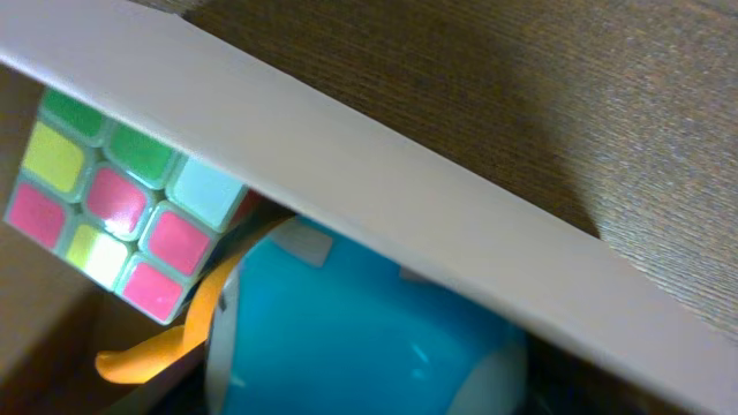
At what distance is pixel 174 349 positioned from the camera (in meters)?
0.135

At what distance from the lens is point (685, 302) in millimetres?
149

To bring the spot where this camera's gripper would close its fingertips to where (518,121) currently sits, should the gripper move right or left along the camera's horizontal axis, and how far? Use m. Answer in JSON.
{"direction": "right", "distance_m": 0.056}

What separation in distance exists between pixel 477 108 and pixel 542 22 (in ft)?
0.114

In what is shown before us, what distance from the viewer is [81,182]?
0.102m

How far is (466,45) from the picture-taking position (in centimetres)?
13.2

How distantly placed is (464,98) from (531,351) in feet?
0.302

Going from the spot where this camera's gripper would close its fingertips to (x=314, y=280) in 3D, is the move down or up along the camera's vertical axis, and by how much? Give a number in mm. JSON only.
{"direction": "up", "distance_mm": 21}

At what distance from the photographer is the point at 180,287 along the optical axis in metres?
0.108

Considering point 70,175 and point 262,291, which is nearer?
point 262,291

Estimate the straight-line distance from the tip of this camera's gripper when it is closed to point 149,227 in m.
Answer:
0.067

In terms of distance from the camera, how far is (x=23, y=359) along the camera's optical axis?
15.0cm

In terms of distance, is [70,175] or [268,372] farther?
[70,175]

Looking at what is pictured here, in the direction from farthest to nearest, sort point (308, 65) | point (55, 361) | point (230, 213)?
1. point (55, 361)
2. point (308, 65)
3. point (230, 213)

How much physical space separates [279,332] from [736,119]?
0.164 m

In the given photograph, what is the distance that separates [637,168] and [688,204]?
0.96 inches

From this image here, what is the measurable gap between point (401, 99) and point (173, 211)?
0.087 metres

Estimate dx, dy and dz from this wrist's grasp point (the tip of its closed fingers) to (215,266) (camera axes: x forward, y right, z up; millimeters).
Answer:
(16, -44, 17)

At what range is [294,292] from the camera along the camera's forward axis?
0.071 metres

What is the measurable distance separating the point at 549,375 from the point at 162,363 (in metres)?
0.130

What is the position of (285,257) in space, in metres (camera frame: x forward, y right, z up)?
(0.074, -0.016, -0.010)

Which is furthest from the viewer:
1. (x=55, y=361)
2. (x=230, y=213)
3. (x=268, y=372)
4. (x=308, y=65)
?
(x=55, y=361)

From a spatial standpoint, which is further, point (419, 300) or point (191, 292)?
point (191, 292)

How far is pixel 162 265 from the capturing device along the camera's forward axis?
107 millimetres

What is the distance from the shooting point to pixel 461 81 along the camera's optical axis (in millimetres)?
135

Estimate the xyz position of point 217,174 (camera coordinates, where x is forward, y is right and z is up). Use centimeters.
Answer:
(9.7, -3.8, 0.8)

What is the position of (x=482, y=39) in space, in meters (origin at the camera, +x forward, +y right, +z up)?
(0.131, 0.041, 0.058)
